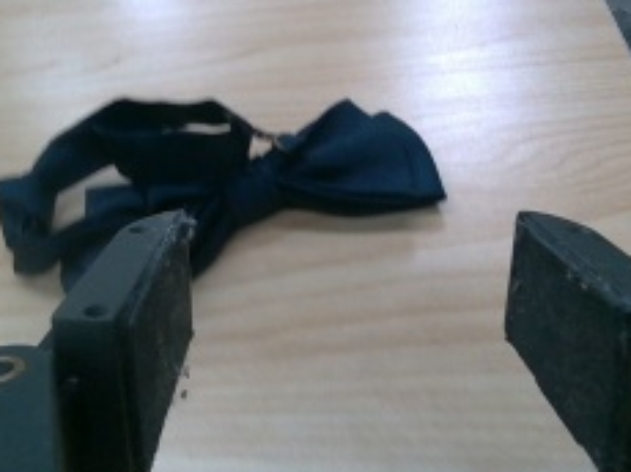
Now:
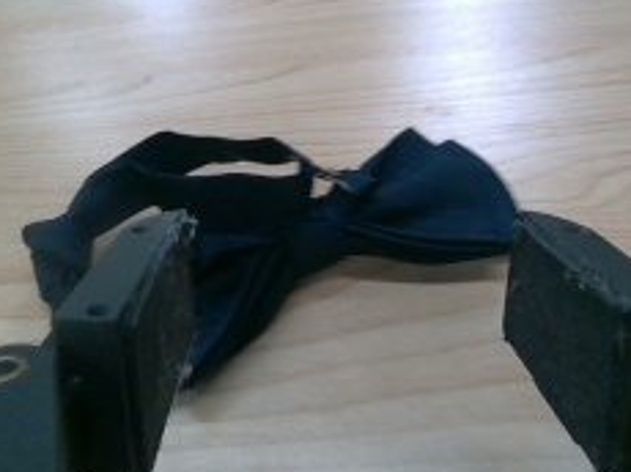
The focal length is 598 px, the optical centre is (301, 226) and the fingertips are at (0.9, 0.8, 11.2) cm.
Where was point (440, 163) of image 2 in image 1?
[372, 130]
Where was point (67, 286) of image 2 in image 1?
[28, 233]
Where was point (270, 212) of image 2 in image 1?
[209, 166]
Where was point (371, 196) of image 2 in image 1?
[303, 155]
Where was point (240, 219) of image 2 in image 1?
[183, 173]
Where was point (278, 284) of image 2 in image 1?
[216, 231]
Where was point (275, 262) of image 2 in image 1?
[213, 211]
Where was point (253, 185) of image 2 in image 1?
[197, 143]
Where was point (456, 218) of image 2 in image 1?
[381, 176]
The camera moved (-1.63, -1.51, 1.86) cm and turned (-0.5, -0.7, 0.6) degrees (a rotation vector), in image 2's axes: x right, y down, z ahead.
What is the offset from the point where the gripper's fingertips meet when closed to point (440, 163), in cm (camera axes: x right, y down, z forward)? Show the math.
In image 1: (372, 130)
Lens distortion: small
Corrected for the turn = (372, 130) rotated by (0.5, 0.7, -0.6) degrees = (378, 124)
Parallax in x = 378 - 440 = -62 px
Pixels from centre = 378 - 301 = 77 px
Depth = (focal length · move right - pixels from centre · move ahead) / parallax = (598 · (-1.63) - 77 · 1.86) / (-62) = (-974.74 - 143.22) / (-62) = -1117.96 / (-62) = 18.0 cm
Right of the camera = (x - centre x) · depth / focal length = (440 - 301) · 18.0 / 598 = 4.2 cm
Down from the camera = (y - centre y) · depth / focal length = (163 - 226) · 18.0 / 598 = -1.9 cm
From the fingertips = (right, down, depth) - fingertips = (4.2, -1.9, 18.0) - (0.9, 0.8, 11.2) = (3.3, -2.7, 6.8) cm
If I closed now, would that point be between the fingertips? no
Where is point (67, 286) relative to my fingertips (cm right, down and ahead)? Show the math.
In image 1: (28, 233)
Lens distortion: small
Corrected for the turn = (28, 233) rotated by (0.5, 0.7, -0.6) degrees = (37, 231)
Parallax in y = 231 - 286 = -55 px
Pixels from centre = 231 - 226 = 5 px
Depth = (focal length · move down - pixels from centre · move ahead) / parallax = (598 · (-1.51) - 5 · 1.86) / (-55) = (-902.98 - 9.3) / (-55) = -912.28 / (-55) = 16.6 cm
Right of the camera = (x - centre x) · depth / focal length = (67 - 301) · 16.6 / 598 = -6.5 cm
Down from the camera = (y - centre y) · depth / focal length = (286 - 226) · 16.6 / 598 = 1.7 cm
From the fingertips = (right, down, depth) - fingertips = (-6.5, 1.7, 16.6) - (0.9, 0.8, 11.2) = (-7.4, 0.9, 5.4) cm
If I closed now, would that point be between the fingertips? no
